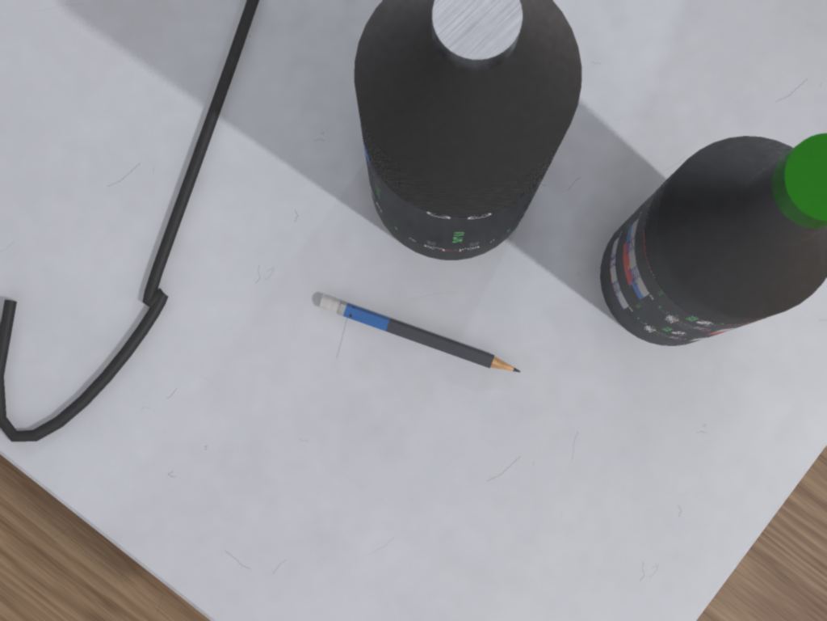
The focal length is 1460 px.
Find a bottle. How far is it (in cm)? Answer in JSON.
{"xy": [722, 242], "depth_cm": 56.9}
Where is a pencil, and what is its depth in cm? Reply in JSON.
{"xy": [413, 333], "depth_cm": 78.1}
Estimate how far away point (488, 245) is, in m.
0.760
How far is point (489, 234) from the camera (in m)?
0.714
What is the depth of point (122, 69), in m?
0.800
